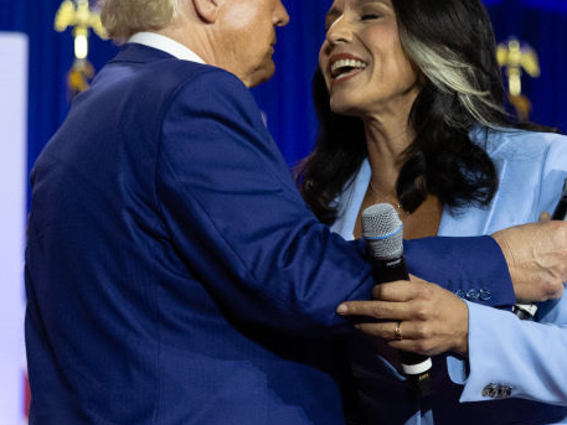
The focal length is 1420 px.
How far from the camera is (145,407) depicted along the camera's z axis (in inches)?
64.5

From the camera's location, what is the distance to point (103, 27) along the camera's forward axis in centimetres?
204

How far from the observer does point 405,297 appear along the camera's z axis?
1675 millimetres

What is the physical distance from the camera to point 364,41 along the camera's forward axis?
215 cm

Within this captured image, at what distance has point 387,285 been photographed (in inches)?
66.1

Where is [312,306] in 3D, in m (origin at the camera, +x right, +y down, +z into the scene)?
(0.03, 0.11, 1.65)

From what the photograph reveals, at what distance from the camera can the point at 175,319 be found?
1679 millimetres

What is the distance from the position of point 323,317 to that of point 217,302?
131 millimetres

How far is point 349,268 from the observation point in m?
1.70

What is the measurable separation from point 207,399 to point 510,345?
1.27 feet

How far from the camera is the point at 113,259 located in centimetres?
171

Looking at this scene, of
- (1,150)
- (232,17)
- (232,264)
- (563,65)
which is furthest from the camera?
(563,65)

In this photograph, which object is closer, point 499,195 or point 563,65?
point 499,195

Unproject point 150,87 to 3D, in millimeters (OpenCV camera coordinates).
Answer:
(-164, -154, 1746)

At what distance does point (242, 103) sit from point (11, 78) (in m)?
3.72

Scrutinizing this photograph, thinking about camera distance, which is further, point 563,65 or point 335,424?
point 563,65

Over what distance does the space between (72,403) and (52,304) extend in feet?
0.43

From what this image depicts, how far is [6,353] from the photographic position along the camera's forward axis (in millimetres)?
5180

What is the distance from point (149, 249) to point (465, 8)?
716 mm

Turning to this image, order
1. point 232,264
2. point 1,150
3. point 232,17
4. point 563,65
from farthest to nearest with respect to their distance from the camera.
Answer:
1. point 563,65
2. point 1,150
3. point 232,17
4. point 232,264

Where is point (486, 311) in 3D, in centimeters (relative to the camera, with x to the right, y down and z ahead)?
(25, 12, 176)

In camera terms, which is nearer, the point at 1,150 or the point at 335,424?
the point at 335,424

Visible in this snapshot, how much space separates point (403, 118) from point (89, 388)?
736mm
